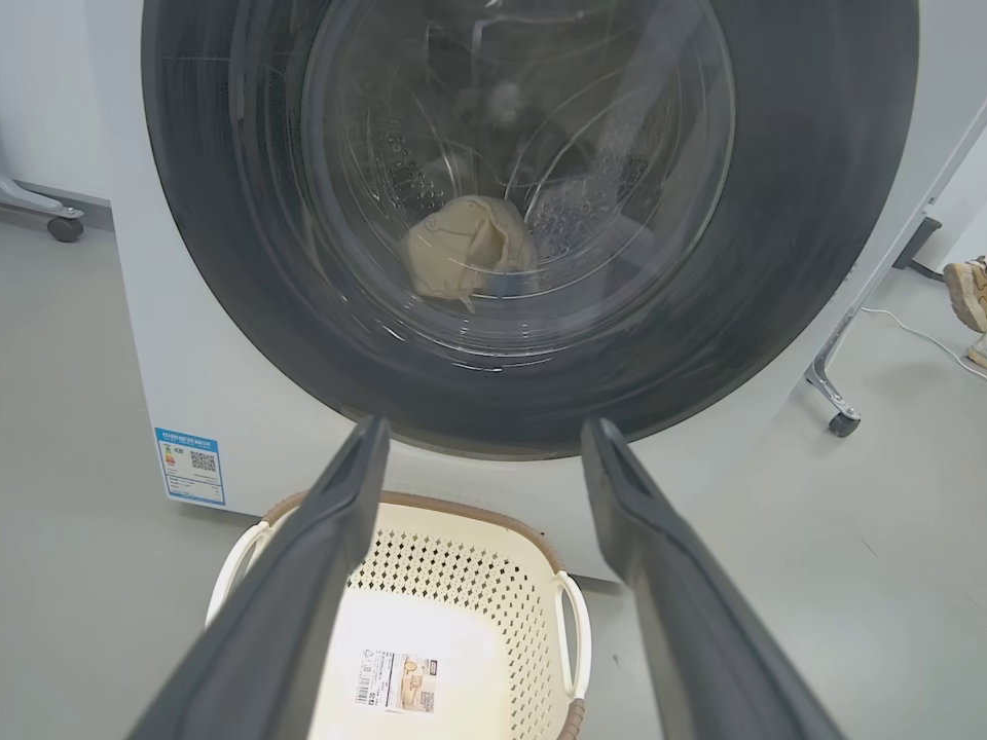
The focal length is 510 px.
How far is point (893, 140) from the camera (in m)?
0.29
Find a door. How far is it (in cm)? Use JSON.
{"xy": [802, 258], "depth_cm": 33.5}
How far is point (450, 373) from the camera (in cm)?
43.6
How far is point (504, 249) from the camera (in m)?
0.47
